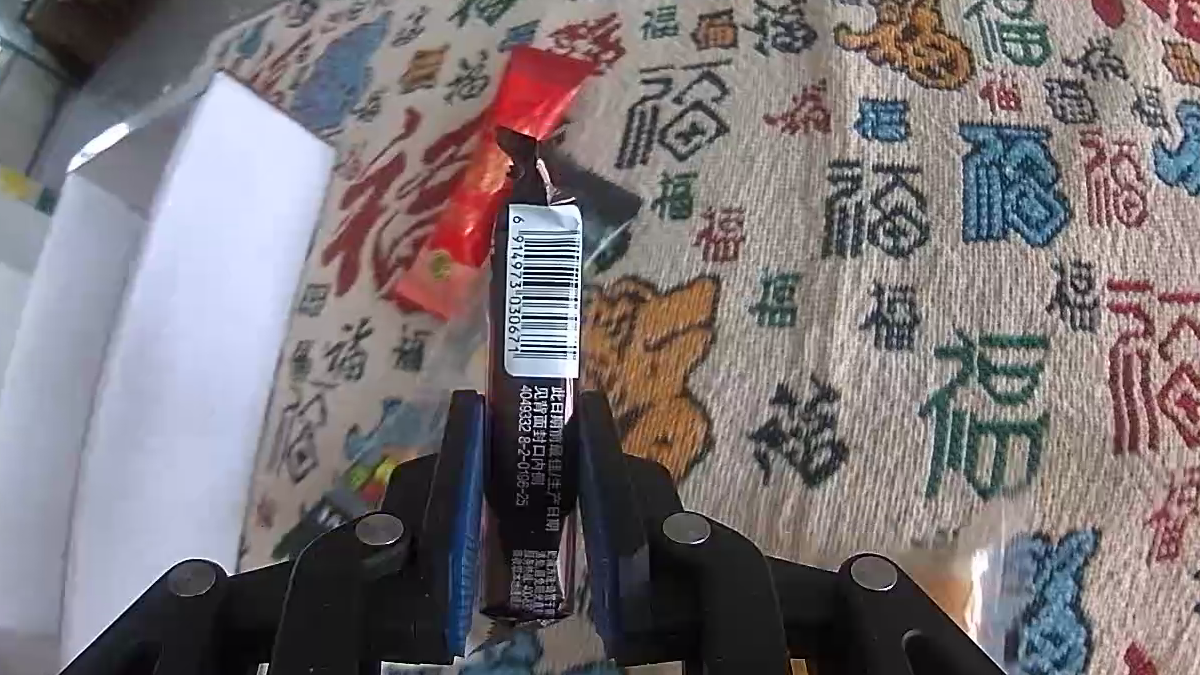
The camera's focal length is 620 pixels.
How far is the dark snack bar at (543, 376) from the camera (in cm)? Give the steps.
Actual size ≈ 1.6 cm
Edges: (489, 375), (577, 377)
Size in pixels = √((577 - 489)² + (377 - 375)²) = 88 px
Distance = focal length · actual size / size in pixels = 620 · 1.6 / 88 = 11.3 cm
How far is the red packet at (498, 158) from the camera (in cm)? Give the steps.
Actual size ≈ 12.9 cm
Edges: (416, 305), (557, 54)
Size in pixels = √((557 - 416)² + (305 - 54)²) = 288 px
Distance = focal length · actual size / size in pixels = 620 · 12.9 / 288 = 27.8 cm
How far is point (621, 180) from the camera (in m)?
0.248
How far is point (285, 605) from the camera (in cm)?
6.0
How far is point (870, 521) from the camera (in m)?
0.150
